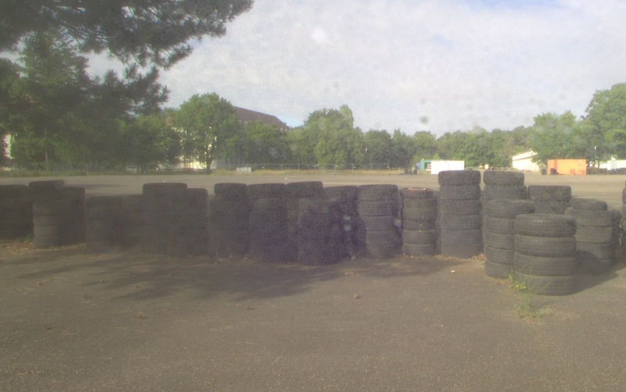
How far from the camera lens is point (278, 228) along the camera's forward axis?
8896 mm

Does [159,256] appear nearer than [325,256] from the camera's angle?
No

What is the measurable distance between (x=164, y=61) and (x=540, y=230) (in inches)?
367

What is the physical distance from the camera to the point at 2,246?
34.7 feet

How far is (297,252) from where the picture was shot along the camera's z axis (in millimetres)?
8330

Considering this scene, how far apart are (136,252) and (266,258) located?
2617 millimetres

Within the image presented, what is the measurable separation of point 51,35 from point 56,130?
6.61 meters

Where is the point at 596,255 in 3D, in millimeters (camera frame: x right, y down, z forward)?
(3673, 754, 6564)

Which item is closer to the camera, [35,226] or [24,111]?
[35,226]

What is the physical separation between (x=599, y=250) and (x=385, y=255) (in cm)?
309

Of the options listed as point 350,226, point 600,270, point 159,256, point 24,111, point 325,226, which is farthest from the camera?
point 24,111

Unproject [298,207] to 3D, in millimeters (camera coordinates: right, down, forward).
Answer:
(-212, 182, 8759)

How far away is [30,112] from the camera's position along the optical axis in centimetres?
1339

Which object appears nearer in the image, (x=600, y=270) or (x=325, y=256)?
(x=600, y=270)

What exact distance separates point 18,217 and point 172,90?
406 cm

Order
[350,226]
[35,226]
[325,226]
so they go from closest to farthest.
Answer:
[325,226], [350,226], [35,226]

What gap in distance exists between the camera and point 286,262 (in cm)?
814

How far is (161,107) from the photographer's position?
42.1ft

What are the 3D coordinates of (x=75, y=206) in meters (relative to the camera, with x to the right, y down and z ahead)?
(-4.67, 0.17, 11.37)

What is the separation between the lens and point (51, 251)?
9746 mm

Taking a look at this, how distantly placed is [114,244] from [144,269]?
7.17 feet

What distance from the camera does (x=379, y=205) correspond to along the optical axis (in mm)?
8244

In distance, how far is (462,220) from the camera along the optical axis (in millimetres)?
8000
